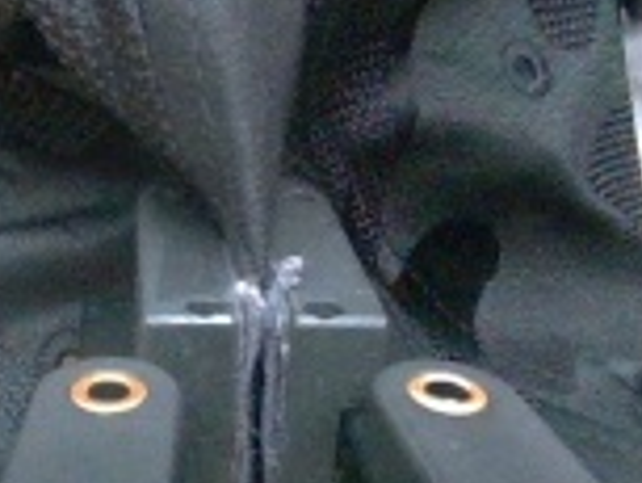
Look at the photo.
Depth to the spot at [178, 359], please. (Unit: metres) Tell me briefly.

0.081 m, roughly.

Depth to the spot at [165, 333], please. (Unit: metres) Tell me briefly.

0.080 m, roughly.

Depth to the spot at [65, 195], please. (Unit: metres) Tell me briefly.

0.113 m, roughly.

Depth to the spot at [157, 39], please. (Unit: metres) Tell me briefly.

0.091 m, roughly.

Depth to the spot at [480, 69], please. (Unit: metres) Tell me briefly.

0.137 m, roughly.

